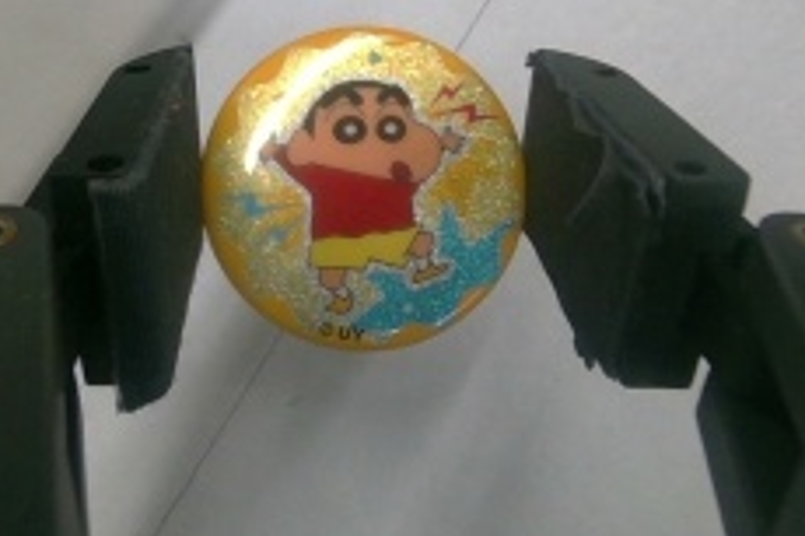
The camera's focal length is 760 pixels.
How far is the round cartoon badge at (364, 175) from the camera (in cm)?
9.3
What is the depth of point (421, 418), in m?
0.139
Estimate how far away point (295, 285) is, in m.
0.090
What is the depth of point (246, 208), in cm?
9.1
